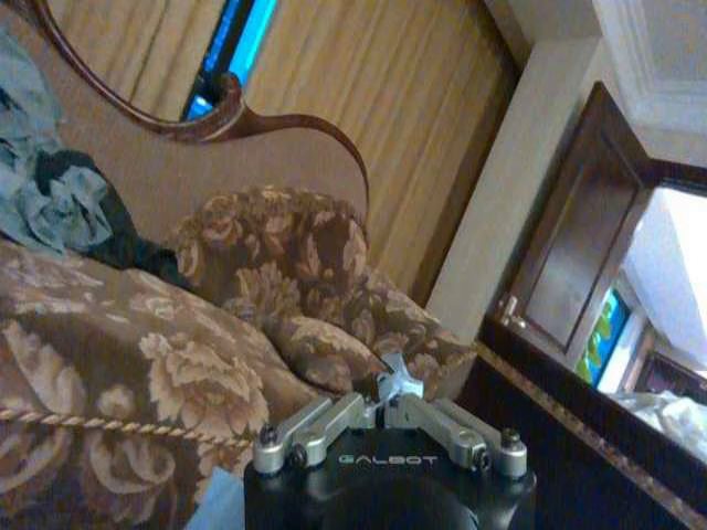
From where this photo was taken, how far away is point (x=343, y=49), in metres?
2.290 m.
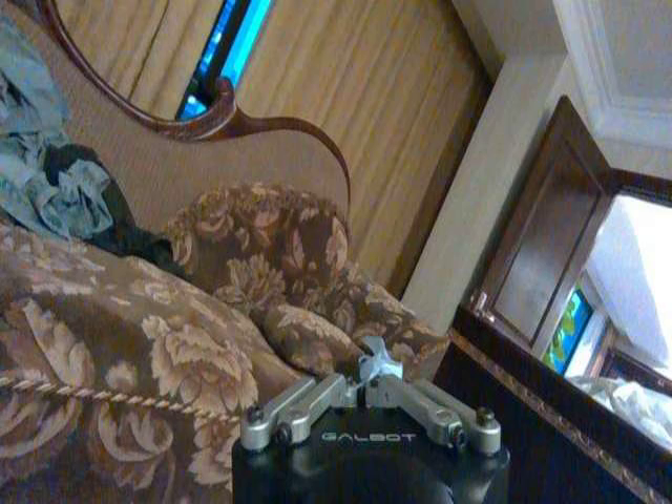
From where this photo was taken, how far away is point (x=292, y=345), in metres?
1.068 m.
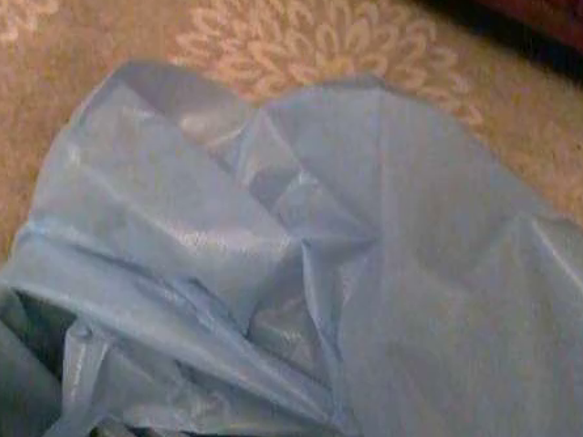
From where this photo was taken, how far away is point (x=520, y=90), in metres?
0.683 m.
